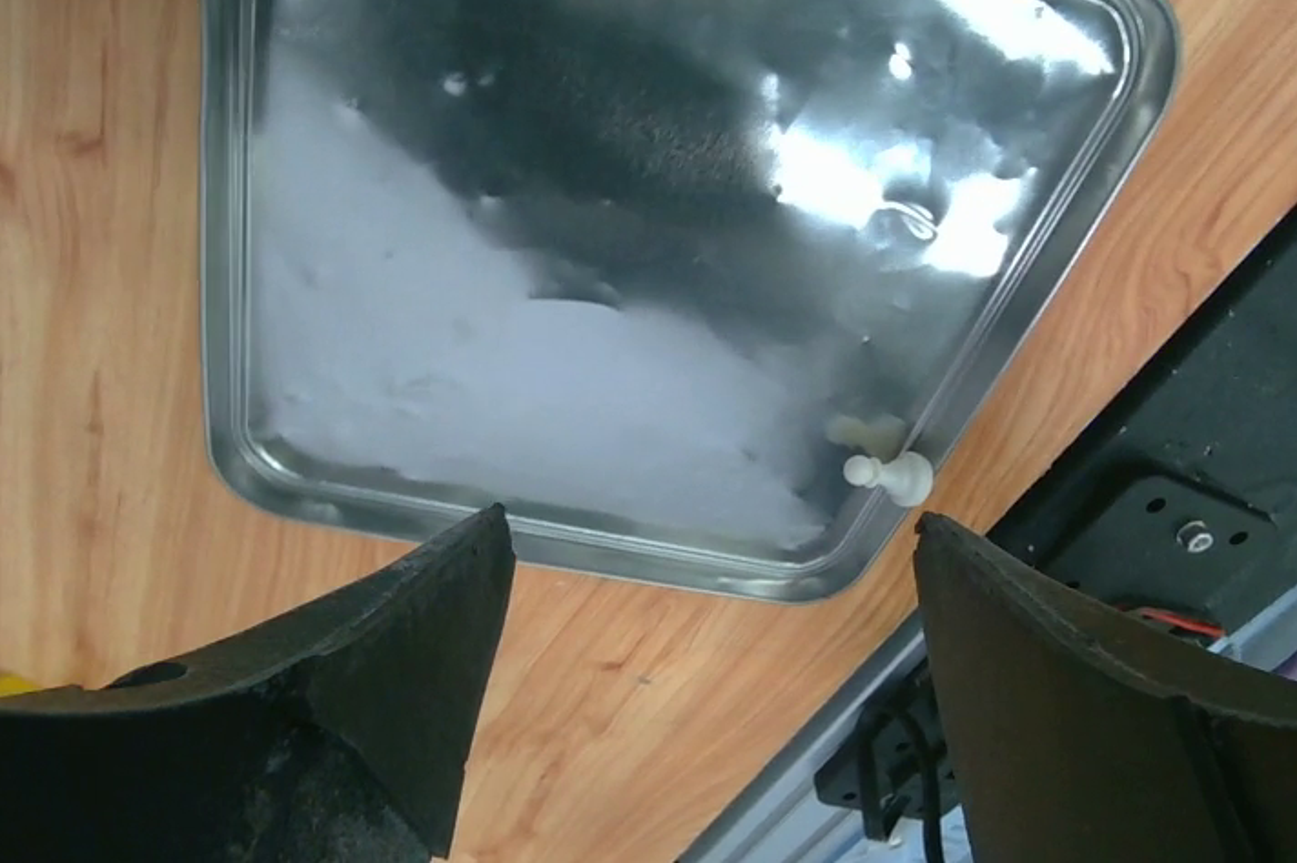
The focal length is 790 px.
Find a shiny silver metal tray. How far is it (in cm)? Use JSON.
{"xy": [645, 239], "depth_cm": 18.3}
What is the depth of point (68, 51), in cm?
15.0
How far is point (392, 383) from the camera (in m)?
0.20
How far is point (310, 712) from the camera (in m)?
0.07
